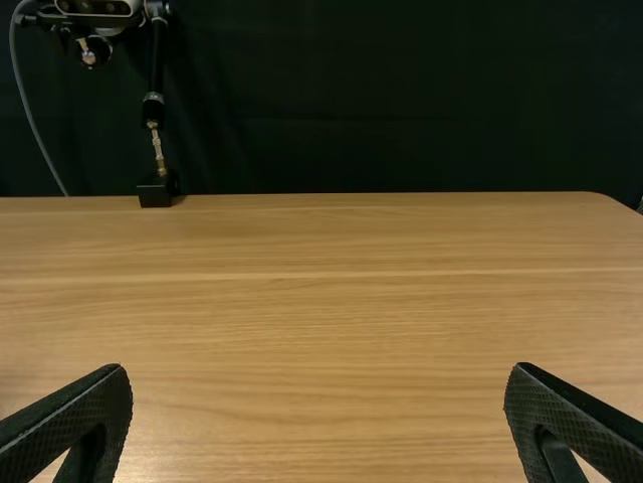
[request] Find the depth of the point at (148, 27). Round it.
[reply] 62 cm
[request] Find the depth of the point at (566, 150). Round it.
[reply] 72 cm
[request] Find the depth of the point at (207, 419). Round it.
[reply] 27 cm
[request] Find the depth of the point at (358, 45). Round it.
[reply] 65 cm
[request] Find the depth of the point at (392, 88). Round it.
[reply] 68 cm
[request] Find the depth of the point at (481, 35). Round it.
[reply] 63 cm
